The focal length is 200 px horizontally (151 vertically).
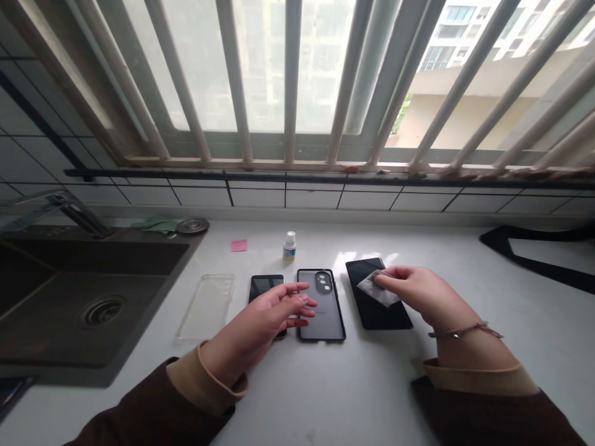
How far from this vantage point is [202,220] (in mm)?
561

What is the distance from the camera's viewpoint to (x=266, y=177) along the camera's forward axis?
494 mm

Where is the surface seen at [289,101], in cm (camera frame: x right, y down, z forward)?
(-1.5, -30.2, 37.3)

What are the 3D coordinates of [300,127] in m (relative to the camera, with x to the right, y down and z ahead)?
(0.006, -0.349, 0.547)

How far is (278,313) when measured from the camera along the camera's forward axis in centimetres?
24.3

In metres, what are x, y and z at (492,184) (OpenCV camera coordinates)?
(0.479, -0.126, 0.518)

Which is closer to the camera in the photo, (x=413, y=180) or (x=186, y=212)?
(x=413, y=180)

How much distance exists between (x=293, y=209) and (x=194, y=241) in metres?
0.291

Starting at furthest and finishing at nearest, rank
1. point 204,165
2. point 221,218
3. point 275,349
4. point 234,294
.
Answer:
point 221,218 > point 204,165 > point 234,294 > point 275,349

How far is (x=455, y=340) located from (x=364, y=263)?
0.196 metres

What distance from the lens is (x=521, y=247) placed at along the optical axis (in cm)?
50.7

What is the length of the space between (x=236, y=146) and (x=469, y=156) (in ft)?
1.732

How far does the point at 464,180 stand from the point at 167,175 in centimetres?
73.3

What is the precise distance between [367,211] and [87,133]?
70.2 centimetres

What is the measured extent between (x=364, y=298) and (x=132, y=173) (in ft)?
2.121

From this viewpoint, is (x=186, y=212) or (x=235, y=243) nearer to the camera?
(x=235, y=243)

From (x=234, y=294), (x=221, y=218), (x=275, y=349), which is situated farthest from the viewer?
(x=221, y=218)

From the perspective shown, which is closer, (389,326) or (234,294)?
(389,326)

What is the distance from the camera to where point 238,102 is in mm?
381

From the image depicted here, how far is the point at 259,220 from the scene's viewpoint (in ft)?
1.895

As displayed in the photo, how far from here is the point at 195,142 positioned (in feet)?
1.418

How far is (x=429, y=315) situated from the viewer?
0.900ft

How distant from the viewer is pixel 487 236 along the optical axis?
571mm
